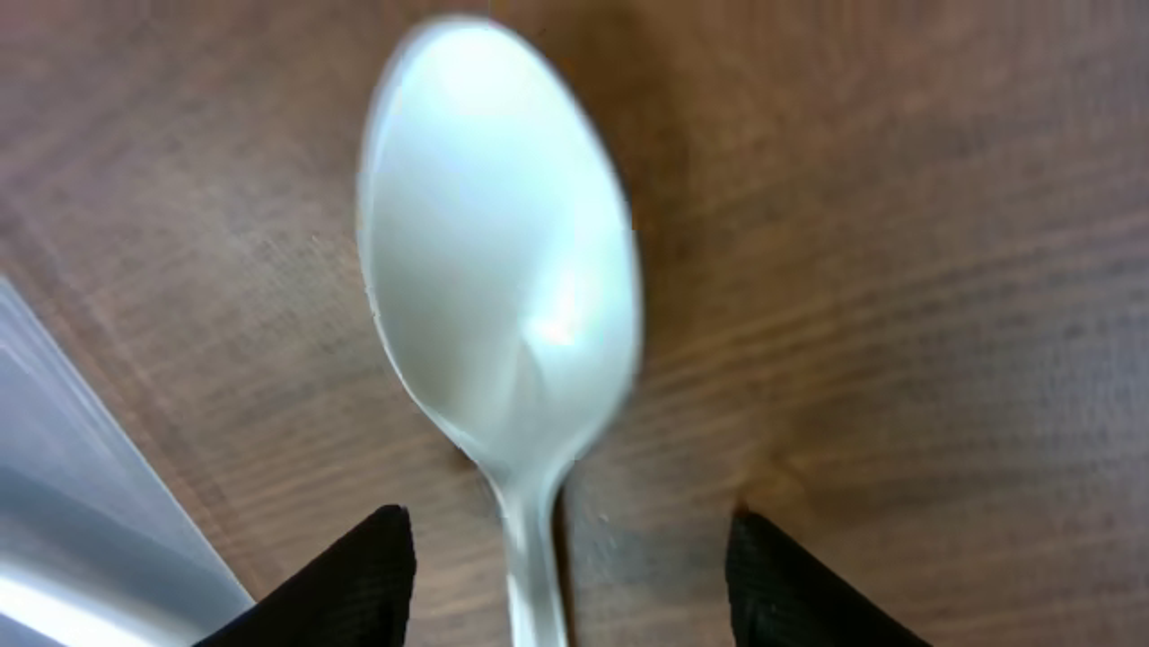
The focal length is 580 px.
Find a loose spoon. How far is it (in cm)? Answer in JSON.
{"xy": [505, 270], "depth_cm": 8.1}
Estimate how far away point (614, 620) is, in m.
0.109
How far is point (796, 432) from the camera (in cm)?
9.0
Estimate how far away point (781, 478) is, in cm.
9.3
